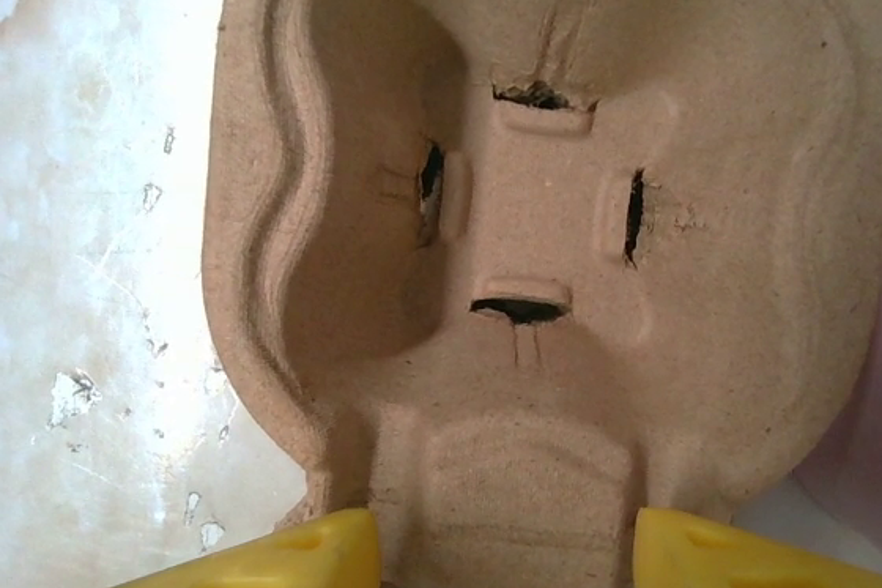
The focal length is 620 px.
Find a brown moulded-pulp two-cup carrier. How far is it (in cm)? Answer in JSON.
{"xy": [552, 237], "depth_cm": 13.1}
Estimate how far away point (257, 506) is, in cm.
18.2
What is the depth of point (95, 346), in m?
0.17
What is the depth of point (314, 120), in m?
0.09
